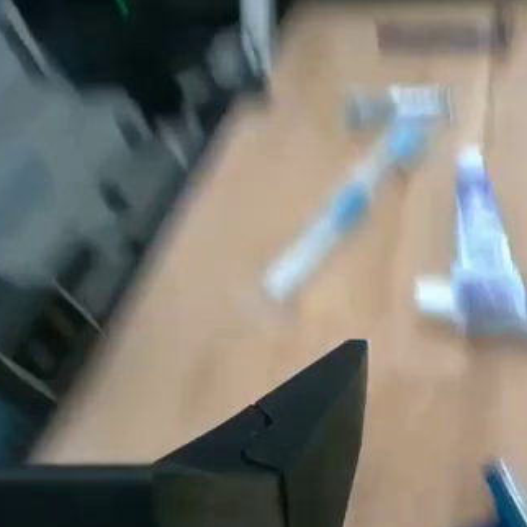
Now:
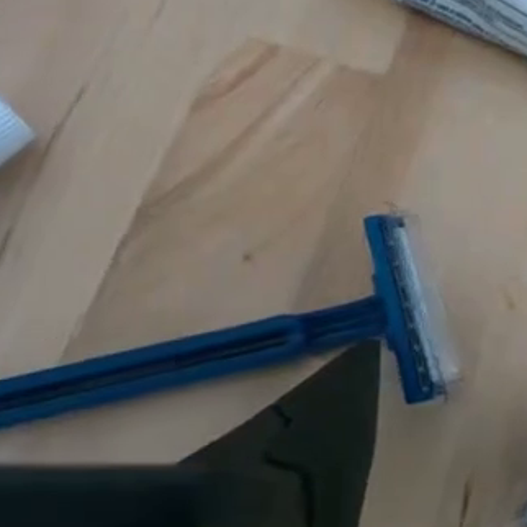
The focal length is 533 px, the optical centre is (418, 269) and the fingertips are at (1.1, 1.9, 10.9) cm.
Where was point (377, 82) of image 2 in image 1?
[462, 385]
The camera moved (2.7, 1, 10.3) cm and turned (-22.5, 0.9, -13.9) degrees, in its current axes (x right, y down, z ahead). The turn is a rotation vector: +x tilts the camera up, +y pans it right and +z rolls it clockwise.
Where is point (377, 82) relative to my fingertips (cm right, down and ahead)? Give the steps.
Same point in image 1: (462, 385)
Lens distortion: small
Without the rotation = (462, 385) rotated by (22.5, -0.9, 13.9) degrees = (450, 181)
Parallax in y = 181 - 82 = 99 px
Pixels from centre = 181 - 269 = -88 px
Depth = (focal length · move down - pixels from centre · move ahead) / parallax = (533 · 1 - (-88) · 10.3) / 99 = (533 - (-906.4)) / 99 = 1439.4 / 99 = 14.5 cm
Right of the camera = (x - centre x) · depth / focal length = (377 - 418) · 14.5 / 533 = -1.1 cm
Down from the camera = (y - centre y) · depth / focal length = (82 - 269) · 14.5 / 533 = -5.1 cm
From the fingertips = (right, down, depth) - fingertips = (-1.1, -5.1, 14.5) - (1.1, 1.9, 10.9) = (-2.2, -7.0, 3.6) cm
Between the fingers? no
